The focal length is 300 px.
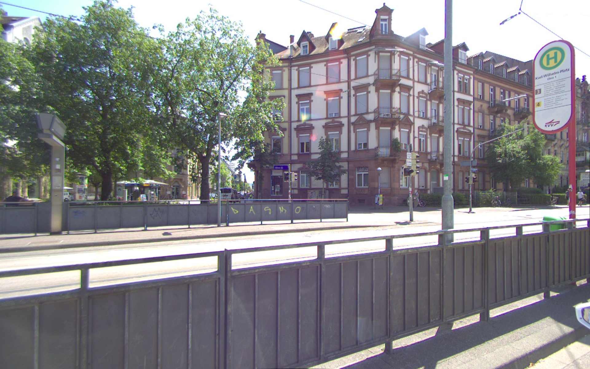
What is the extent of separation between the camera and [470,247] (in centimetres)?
798

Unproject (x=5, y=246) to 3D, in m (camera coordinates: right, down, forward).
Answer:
(-6.93, 1.36, 7.19)

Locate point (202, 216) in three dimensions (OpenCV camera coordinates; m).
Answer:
(-3.55, 1.06, 11.30)

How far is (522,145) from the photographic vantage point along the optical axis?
32868 millimetres

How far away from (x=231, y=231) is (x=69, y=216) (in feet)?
16.1

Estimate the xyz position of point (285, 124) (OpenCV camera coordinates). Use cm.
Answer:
(-135, -676, 3438)

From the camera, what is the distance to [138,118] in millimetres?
18927

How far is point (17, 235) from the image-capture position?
332 inches

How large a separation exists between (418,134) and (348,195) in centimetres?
1001

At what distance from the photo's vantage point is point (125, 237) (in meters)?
8.38

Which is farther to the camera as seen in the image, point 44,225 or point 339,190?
point 339,190

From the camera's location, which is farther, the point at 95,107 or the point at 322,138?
the point at 322,138

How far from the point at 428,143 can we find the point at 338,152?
10129 millimetres

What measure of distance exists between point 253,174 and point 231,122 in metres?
19.4

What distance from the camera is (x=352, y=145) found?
31.5 m

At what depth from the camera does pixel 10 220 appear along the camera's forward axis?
8638mm

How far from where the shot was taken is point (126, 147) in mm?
22649

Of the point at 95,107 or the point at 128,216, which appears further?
the point at 95,107

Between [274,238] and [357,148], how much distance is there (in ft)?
77.0

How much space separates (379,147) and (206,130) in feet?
61.5

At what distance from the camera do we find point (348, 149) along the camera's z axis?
104 ft

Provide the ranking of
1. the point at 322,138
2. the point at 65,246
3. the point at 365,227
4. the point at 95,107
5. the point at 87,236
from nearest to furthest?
the point at 65,246 < the point at 87,236 < the point at 365,227 < the point at 95,107 < the point at 322,138

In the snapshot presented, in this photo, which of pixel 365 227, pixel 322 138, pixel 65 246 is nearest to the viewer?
pixel 65 246
